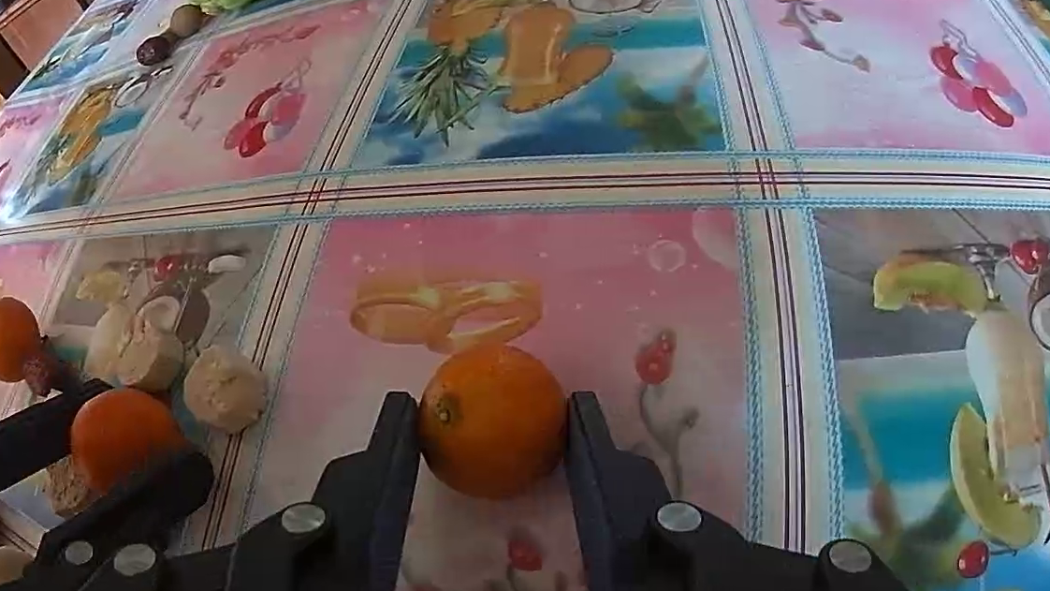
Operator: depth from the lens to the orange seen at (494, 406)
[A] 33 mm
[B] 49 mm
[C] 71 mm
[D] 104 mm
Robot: [D]
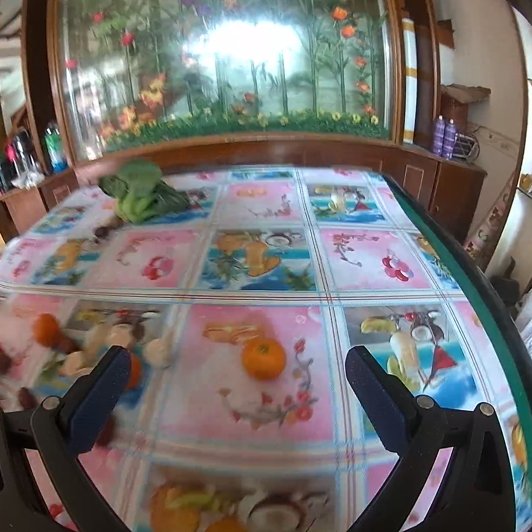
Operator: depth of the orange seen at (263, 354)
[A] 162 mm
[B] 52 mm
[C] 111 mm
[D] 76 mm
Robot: [A]
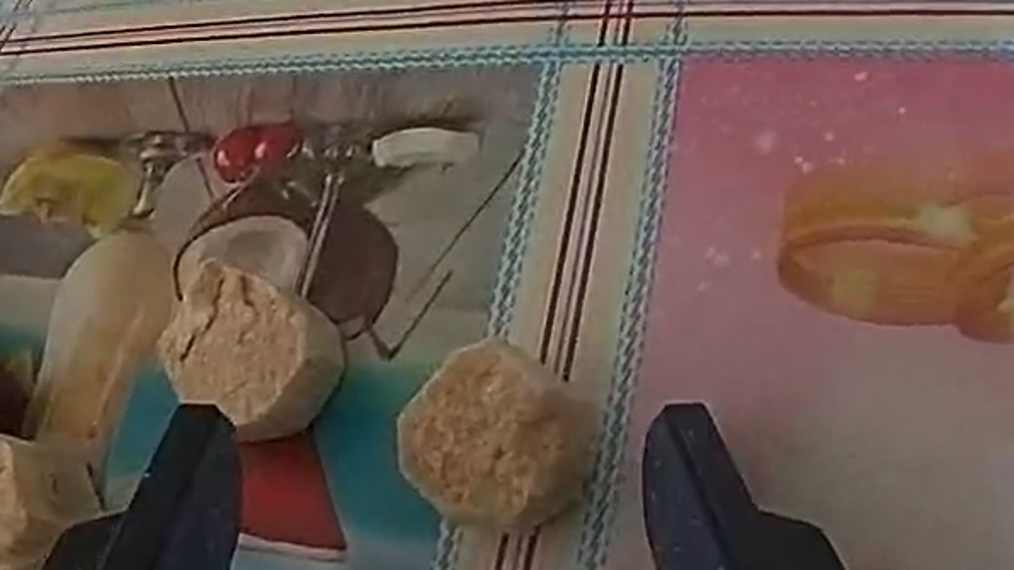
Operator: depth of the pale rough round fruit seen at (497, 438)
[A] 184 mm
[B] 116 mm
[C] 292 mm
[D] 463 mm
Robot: [B]
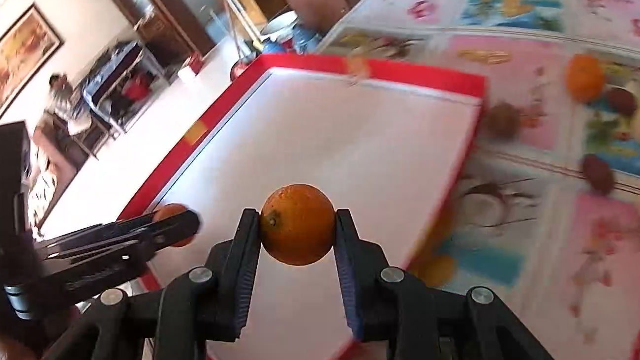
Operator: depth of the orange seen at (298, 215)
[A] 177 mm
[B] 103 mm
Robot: [B]
